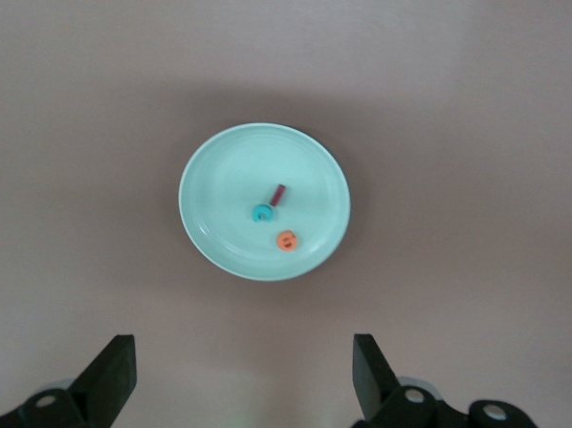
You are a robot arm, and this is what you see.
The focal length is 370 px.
How far to the left or right of where the gripper is pointing is the green plate at [219, 199], in cm? A rough figure will do. Positive means right.

-5

How far ahead of your fingertips is the green plate at [219, 199], counting only the way the gripper faces, in cm? A rough figure will do.

28

In this camera frame, is the green plate at [219, 199] above or below where the gripper is pointing, i.e. should it move up or down?

up

